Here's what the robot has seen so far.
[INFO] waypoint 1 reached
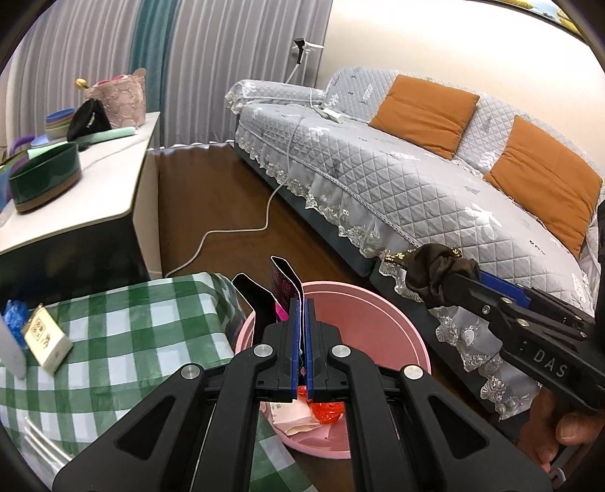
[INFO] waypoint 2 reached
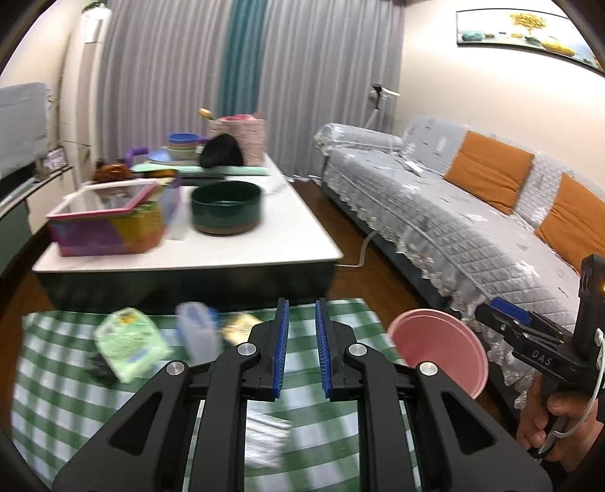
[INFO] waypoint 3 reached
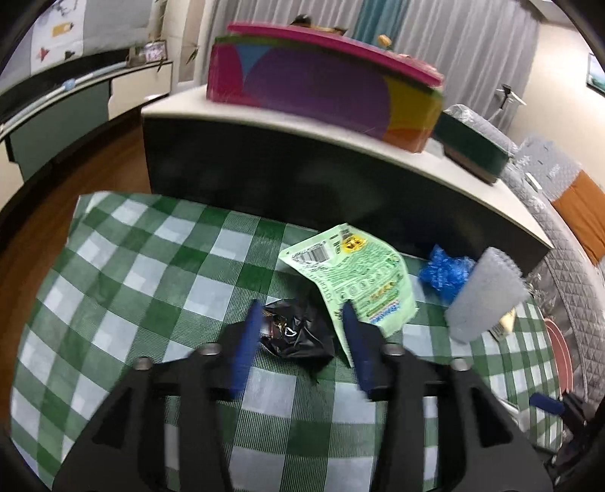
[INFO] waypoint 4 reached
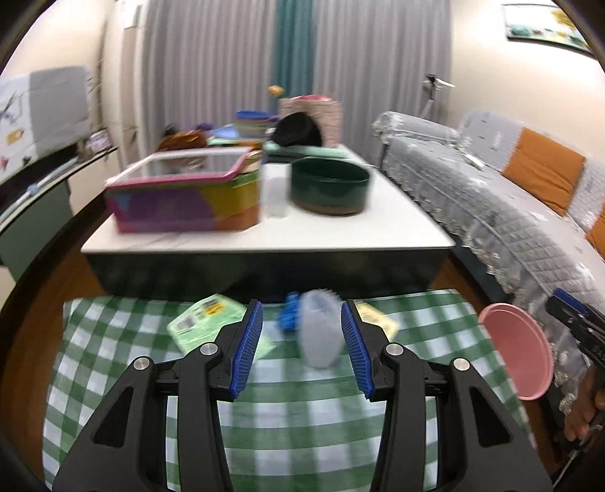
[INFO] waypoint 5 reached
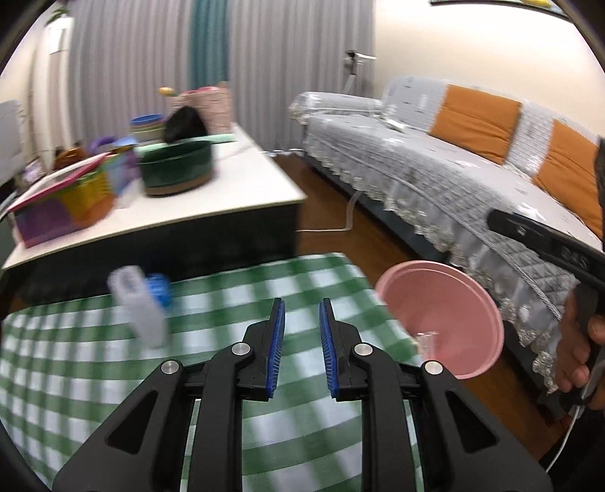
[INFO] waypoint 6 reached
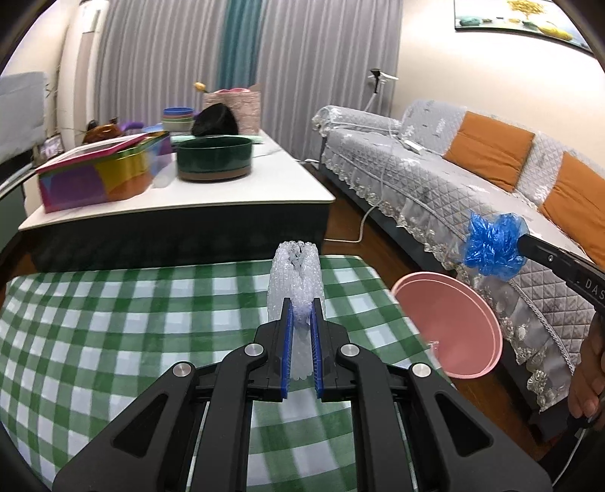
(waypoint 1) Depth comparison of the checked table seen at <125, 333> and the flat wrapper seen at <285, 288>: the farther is the checked table.
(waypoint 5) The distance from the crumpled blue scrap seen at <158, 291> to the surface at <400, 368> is 11 inches.
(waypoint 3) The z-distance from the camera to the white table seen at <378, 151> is 7 inches.
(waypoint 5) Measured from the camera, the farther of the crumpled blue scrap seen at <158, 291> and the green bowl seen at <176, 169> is the green bowl.
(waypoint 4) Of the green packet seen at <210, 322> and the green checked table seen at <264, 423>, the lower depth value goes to the green checked table.
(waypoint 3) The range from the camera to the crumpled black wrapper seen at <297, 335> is 5 inches.
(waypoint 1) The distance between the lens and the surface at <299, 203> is 36 inches.
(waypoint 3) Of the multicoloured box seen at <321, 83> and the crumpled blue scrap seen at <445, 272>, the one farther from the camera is the crumpled blue scrap.
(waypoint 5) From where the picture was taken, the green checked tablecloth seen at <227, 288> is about 12 inches away.
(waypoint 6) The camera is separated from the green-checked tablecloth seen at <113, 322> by 8 inches.
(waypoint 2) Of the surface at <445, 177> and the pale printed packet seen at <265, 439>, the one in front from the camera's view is the pale printed packet seen at <265, 439>.
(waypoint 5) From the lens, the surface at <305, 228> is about 40 inches away.
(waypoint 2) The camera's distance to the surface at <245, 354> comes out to 3 inches.
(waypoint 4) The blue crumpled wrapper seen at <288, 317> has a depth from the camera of 11 inches.
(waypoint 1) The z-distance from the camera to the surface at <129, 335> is 7 inches.
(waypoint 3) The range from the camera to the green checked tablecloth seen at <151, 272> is 6 inches.
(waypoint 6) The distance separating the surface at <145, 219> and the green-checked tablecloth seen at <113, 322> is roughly 6 inches.
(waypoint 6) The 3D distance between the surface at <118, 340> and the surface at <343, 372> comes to 11 inches.
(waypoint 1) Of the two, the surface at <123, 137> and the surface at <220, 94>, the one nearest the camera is the surface at <123, 137>.
